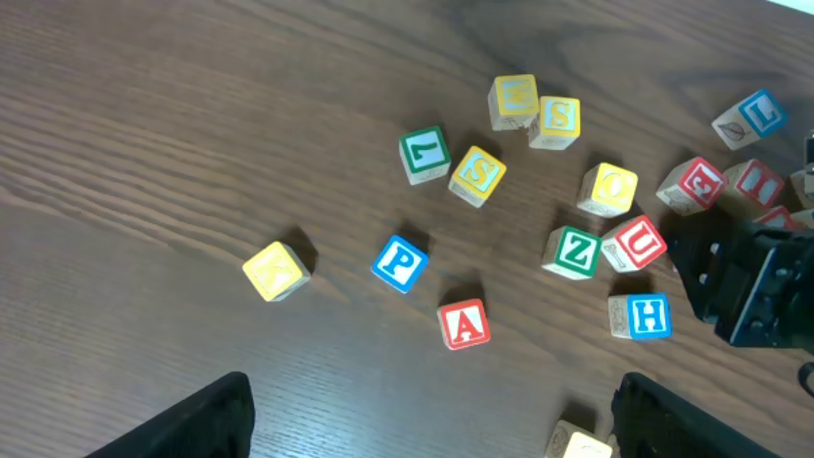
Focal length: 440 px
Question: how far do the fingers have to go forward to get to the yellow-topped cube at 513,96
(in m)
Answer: 0.267

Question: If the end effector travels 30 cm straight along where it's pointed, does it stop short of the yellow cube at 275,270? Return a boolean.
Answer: false

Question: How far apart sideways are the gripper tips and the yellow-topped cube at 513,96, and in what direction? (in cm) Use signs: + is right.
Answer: 6.1

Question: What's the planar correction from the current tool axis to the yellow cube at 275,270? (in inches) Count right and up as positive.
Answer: (-4.1, -2.9)

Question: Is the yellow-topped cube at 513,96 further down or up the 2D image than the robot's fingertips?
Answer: up

